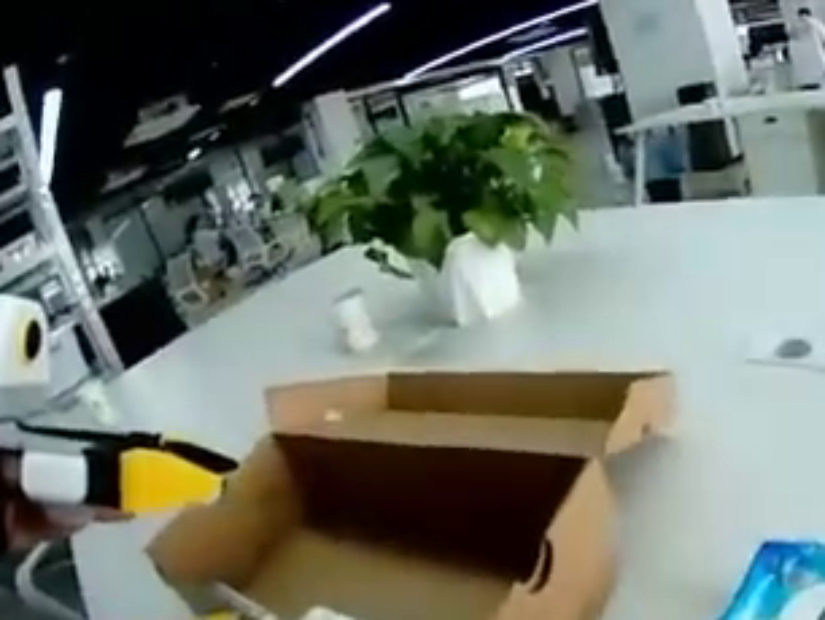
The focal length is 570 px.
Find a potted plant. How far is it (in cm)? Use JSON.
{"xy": [443, 198], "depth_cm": 69.1}
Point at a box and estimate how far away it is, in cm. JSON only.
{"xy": [411, 540], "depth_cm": 40.4}
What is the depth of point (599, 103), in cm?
546.5
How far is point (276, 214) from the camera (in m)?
5.60
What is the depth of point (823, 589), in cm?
22.1
